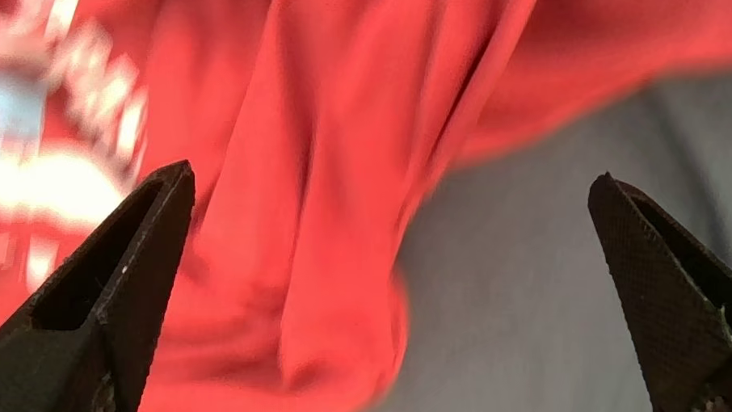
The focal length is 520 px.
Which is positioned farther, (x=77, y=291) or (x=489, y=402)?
(x=489, y=402)

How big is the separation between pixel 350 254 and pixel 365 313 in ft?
0.07

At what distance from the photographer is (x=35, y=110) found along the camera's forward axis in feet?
0.54

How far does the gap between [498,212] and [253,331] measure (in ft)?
0.31

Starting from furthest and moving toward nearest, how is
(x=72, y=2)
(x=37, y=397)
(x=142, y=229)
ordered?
(x=72, y=2) → (x=142, y=229) → (x=37, y=397)

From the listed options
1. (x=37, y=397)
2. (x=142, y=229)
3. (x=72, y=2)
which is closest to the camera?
(x=37, y=397)

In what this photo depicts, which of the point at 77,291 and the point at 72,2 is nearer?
the point at 77,291

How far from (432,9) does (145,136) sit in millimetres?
99

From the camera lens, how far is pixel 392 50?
0.15m

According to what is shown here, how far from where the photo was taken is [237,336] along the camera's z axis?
0.18 m

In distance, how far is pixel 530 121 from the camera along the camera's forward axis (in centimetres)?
15.6

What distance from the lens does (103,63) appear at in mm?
160

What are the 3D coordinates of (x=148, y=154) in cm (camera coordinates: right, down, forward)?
(-7.2, -1.7, 17.0)

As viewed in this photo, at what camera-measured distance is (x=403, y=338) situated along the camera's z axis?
177 millimetres

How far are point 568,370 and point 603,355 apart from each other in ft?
0.04

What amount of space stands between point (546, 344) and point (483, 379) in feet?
0.08

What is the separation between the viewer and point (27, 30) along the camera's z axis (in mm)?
154

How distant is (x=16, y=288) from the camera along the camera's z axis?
0.602 feet

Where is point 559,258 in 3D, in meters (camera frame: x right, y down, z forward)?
(0.062, 0.017, 0.168)

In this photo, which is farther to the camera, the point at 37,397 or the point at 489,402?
the point at 489,402

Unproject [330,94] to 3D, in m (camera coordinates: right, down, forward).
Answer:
(-0.011, -0.034, 0.156)

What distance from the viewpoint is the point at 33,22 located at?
0.503 feet

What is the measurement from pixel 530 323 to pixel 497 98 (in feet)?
0.25
